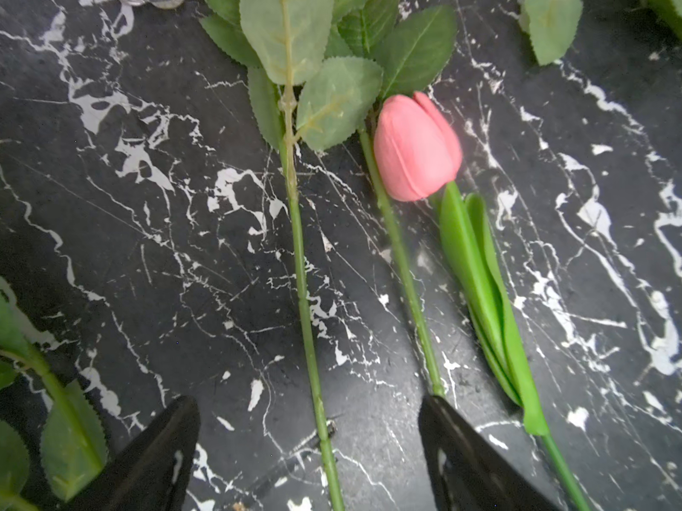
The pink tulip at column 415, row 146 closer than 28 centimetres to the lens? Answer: Yes.
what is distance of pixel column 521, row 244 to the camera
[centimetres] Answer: About 16.4 centimetres from the camera.
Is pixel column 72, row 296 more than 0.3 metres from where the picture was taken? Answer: No.
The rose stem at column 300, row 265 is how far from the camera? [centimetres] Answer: Around 14.6 centimetres.
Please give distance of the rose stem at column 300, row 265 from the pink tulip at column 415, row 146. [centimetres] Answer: It's about 7.5 centimetres.
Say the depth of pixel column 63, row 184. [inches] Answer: 5.5 inches.
